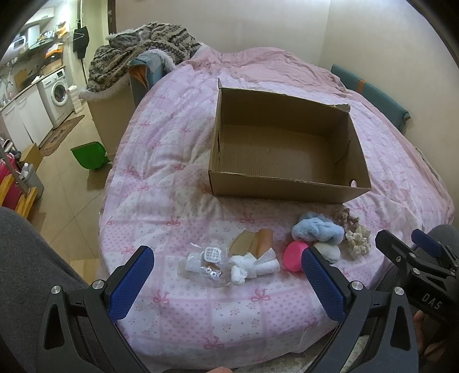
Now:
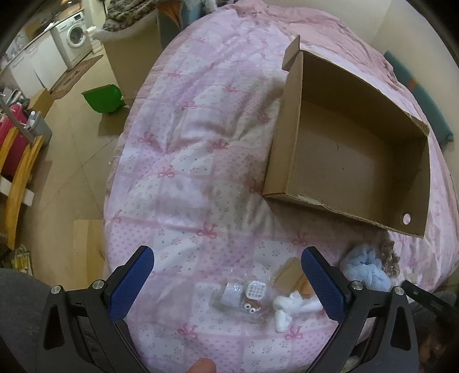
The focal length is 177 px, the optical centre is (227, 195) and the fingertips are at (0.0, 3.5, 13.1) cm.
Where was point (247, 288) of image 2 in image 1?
[204, 252]
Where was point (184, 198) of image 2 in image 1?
[155, 201]
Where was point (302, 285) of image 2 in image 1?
[255, 250]
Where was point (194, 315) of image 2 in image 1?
[165, 282]
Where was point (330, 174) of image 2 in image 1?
[265, 170]
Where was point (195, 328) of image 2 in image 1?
[167, 295]
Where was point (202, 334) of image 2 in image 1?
[174, 299]
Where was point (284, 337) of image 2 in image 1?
[250, 299]
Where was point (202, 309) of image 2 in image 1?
[172, 277]
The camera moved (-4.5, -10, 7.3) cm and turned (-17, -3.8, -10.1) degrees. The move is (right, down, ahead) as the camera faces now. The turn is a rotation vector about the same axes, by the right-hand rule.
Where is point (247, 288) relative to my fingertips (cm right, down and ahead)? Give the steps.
Same point in image 1: (204, 252)
Lens distortion: large, but it has little effect on this depth
With the camera's turn undone = (204, 252) rotated by (17, 3.8, 10.1) degrees = (212, 194)
Disparity in y = 194 - 288 = -94 px
Pixels from centre = 194 - 195 = -1 px
Depth = (focal length * move down - pixels from centre * move ahead) / disparity = (177 * (-10) - (-1) * 7.3) / (-94) = (-1770 - (-7.3)) / (-94) = -1762.7 / (-94) = 18.8 cm
Right of the camera ~ 2.4 cm
Down from the camera ~ 11.1 cm
From the fingertips = (right, down, depth) - fingertips = (2.4, 11.1, 18.8) - (0.0, 3.5, 13.1) = (2.4, 7.6, 5.7) cm
Would the fingertips close on that exact spot? no
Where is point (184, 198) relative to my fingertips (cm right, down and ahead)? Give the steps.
Same point in image 1: (155, 201)
Lens distortion: small
With the camera's turn undone = (155, 201) rotated by (17, 3.8, 10.1) degrees = (170, 136)
Disparity in y = 136 - 198 = -62 px
Pixels from centre = 136 - 195 = -59 px
Depth = (focal length * move down - pixels from centre * move ahead) / disparity = (177 * (-10) - (-59) * 7.3) / (-62) = (-1770 - (-430.7)) / (-62) = -1339.3 / (-62) = 21.6 cm
Right of the camera ~ -5.4 cm
Down from the camera ~ 0.4 cm
From the fingertips = (right, down, depth) - fingertips = (-5.4, 0.4, 21.6) - (0.0, 3.5, 13.1) = (-5.4, -3.1, 8.5) cm
Would the fingertips close on that exact spot? no
